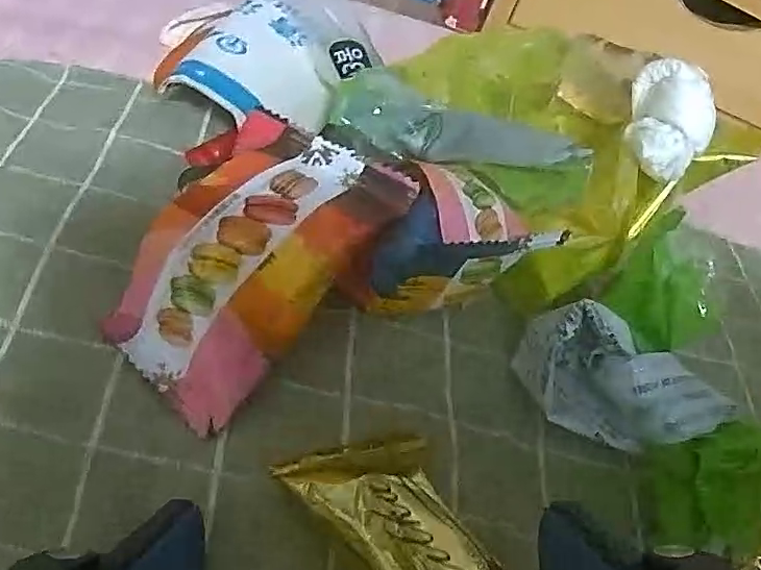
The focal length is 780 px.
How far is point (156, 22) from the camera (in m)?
0.317
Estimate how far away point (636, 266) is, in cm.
23.0
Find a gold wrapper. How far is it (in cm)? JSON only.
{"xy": [426, 567], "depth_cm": 15.8}
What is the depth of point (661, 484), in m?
0.200
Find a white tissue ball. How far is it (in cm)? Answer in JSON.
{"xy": [671, 114], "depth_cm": 26.4}
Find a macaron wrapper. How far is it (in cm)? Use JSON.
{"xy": [228, 265], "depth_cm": 18.8}
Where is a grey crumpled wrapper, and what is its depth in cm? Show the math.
Pixel: (614, 379)
Edge pixels: (525, 327), (686, 441)
Size in pixels = sqrt((686 - 525)^2 + (441 - 327)^2) = 197 px
Actual size ≈ 5.6 cm
Distance = focal length * actual size / size in pixels = 780 * 5.6 / 197 = 22.2 cm
